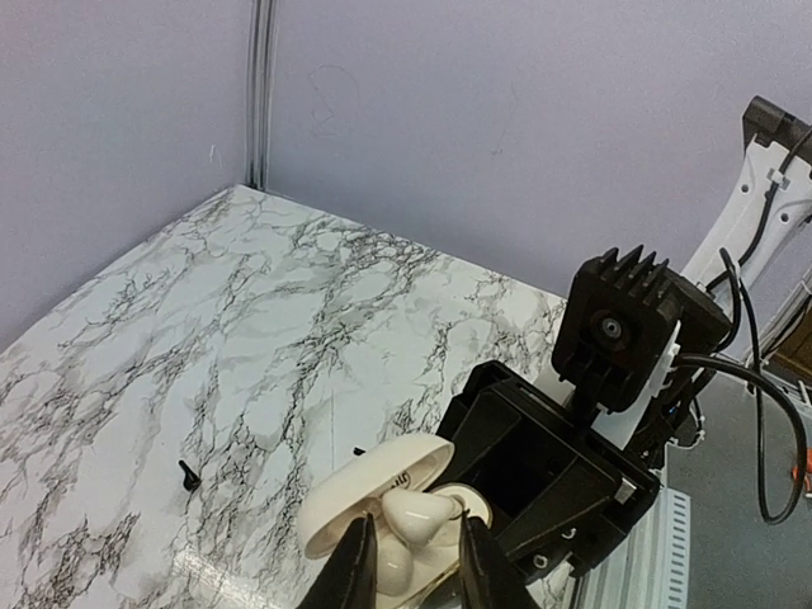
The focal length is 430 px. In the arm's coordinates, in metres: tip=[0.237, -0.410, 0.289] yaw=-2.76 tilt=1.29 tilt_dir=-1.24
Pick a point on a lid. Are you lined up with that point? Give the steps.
Lid: at (407, 462)
Spot straight below the gripper: (413, 542)
Gap right in the picture ≈ -0.003 m
Gap up in the picture ≈ 0.020 m
Picture right, in the arm's axes = (cos(yaw), sin(yaw)) = (cos(-2.76), sin(-2.76)) = (-0.928, -0.372)
Picture up, in the arm's axes = (-sin(yaw), cos(yaw)) = (0.372, -0.928)
Move = gap right * picture right + gap up * picture up = -0.003 * (-0.928, -0.372) + 0.020 * (0.372, -0.928) = (0.010, -0.017) m
Target = tip + move = (0.237, -0.410) + (0.010, -0.017) = (0.247, -0.427) m
Distance to move = sqrt(0.010^2 + (-0.017)^2) = 0.01972 m
Lined up (within 0.02 m)? 0.01972 < 0.02, so yes
